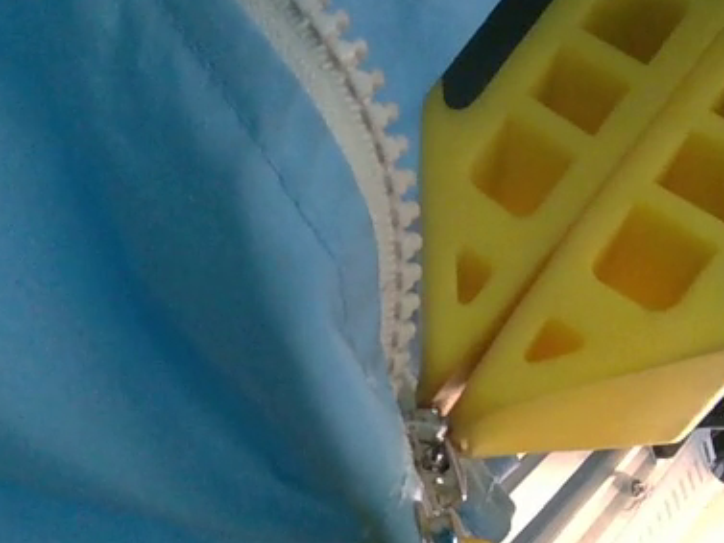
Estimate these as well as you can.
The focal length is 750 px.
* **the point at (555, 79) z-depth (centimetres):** 9.4
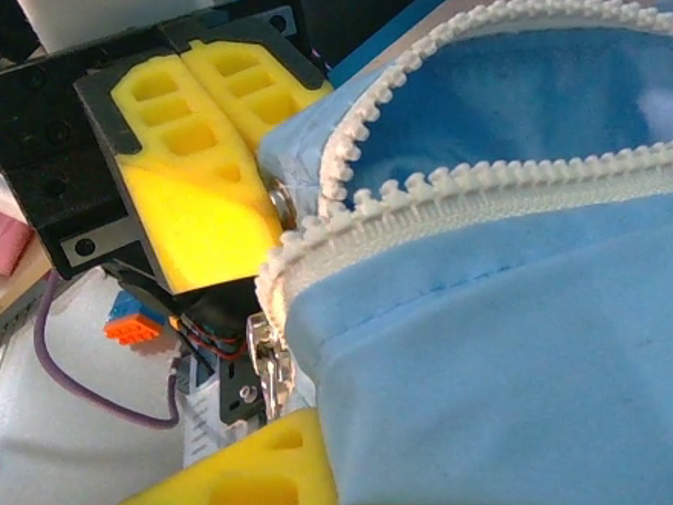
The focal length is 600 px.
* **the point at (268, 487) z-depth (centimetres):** 7.3
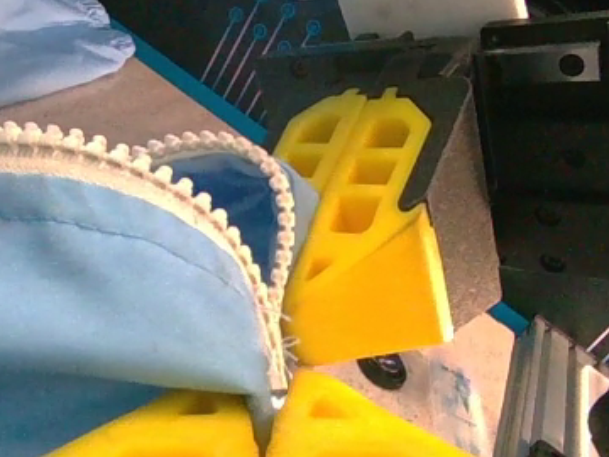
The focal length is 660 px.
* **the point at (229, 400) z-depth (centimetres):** 8.3
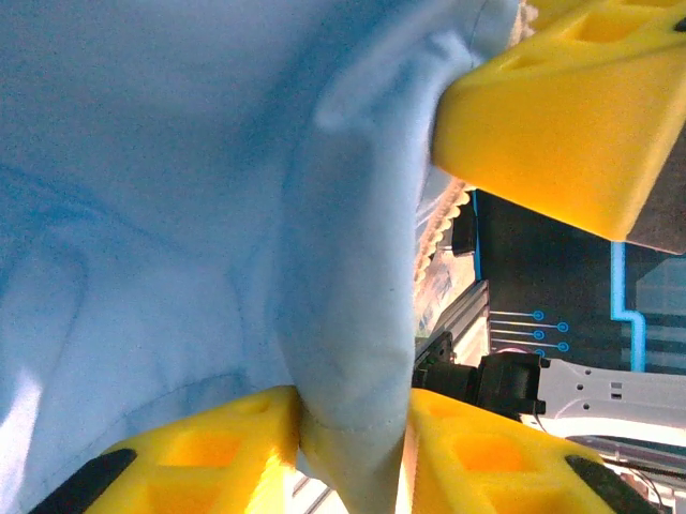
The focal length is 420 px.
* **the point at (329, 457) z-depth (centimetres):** 8.4
